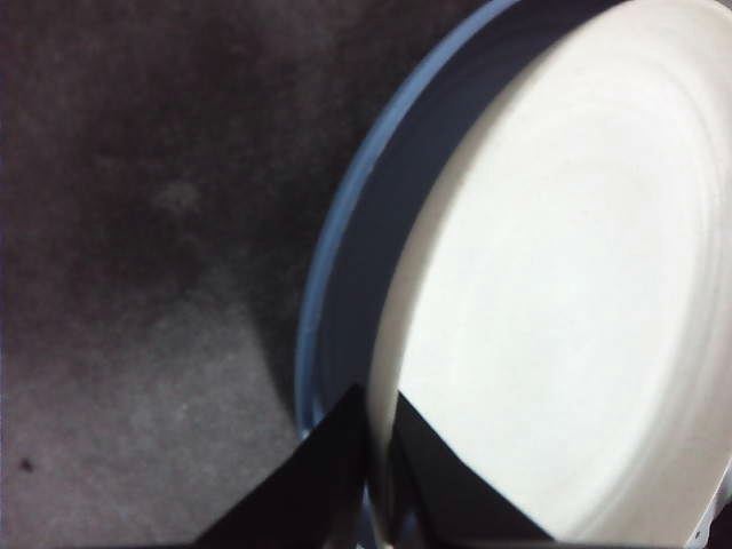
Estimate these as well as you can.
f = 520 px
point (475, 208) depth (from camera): 14.2 centimetres
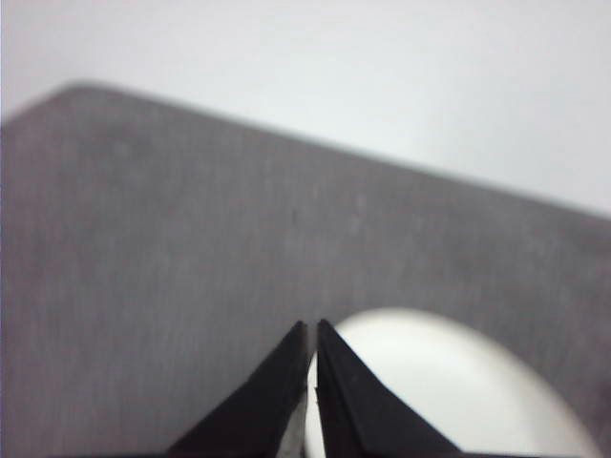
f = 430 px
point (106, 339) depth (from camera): 29.1 centimetres
